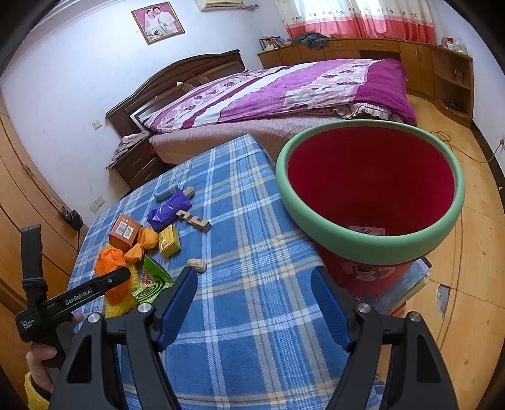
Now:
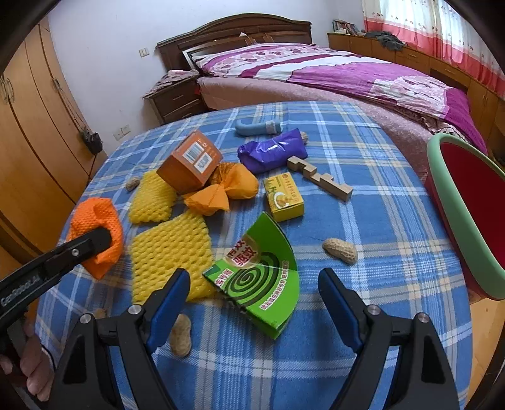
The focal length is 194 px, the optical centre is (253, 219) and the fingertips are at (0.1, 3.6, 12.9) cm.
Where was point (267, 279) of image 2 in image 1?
[156, 290]
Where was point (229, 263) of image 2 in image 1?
[142, 286]
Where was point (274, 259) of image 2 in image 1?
[161, 279]
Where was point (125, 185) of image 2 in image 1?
[98, 254]
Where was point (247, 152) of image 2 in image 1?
[150, 218]
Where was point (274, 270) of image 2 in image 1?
[162, 284]
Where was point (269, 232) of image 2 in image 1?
[152, 266]
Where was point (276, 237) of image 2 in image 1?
[155, 267]
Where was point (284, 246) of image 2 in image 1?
[161, 271]
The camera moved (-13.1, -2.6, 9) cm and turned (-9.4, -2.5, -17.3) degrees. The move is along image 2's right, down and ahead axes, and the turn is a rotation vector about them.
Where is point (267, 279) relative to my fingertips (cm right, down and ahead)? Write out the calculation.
Same point in image 1: (156, 290)
Lens distortion: too large to triangulate
Estimated depth ≈ 12.3 cm
Right of the camera ≈ 0.9 cm
Down from the camera ≈ 4.0 cm
From the fingertips = (right, down, depth) - fingertips = (0.9, 4.0, 12.3) - (0.1, 3.6, 12.9) = (0.8, 0.4, -0.6) cm
Is that point where the fingertips would close? yes
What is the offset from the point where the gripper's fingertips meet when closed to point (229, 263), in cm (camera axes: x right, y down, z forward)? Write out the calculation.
Same point in image 1: (142, 286)
Lens distortion: too large to triangulate
Estimated depth ≈ 13.5 cm
Right of the camera = (x - centre x) · depth / focal length = (229 - 253) · 13.5 / 194 = -1.7 cm
Down from the camera = (y - centre y) · depth / focal length = (263 - 219) · 13.5 / 194 = 3.1 cm
From the fingertips = (right, down, depth) - fingertips = (-1.7, 3.1, 13.5) - (0.1, 3.6, 12.9) = (-1.8, -0.5, 0.6) cm
Is that point where the fingertips would close? maybe
